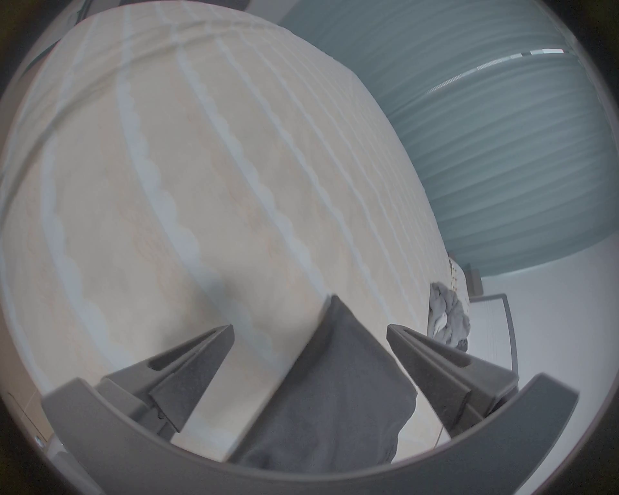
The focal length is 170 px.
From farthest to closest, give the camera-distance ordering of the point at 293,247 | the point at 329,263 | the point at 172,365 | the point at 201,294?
the point at 329,263, the point at 293,247, the point at 201,294, the point at 172,365

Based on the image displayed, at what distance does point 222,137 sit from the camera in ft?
0.413

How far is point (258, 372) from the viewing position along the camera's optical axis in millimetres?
105

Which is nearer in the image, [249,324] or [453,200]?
[249,324]

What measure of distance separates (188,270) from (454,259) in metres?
1.850

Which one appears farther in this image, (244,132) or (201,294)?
(244,132)

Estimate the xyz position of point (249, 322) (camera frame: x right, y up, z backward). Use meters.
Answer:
(-0.042, -0.054, -0.111)

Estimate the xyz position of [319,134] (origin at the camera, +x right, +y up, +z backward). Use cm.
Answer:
(1.7, 17.1, -22.5)

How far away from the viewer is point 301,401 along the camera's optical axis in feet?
0.349

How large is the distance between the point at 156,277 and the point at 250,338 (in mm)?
75

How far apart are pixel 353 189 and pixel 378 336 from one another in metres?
0.222

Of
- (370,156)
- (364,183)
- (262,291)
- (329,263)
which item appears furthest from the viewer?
(370,156)

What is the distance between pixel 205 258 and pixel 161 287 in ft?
0.112

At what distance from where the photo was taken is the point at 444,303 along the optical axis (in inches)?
16.60

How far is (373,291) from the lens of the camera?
0.222m

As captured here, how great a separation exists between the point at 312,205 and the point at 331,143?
0.141m

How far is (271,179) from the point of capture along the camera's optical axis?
15.2 cm

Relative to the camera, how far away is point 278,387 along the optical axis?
108 millimetres

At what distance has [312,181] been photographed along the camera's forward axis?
0.188 m

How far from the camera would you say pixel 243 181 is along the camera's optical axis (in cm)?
13.2

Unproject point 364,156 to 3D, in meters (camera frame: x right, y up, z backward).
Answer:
(0.119, 0.193, -0.318)

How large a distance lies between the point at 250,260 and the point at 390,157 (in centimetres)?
58.5
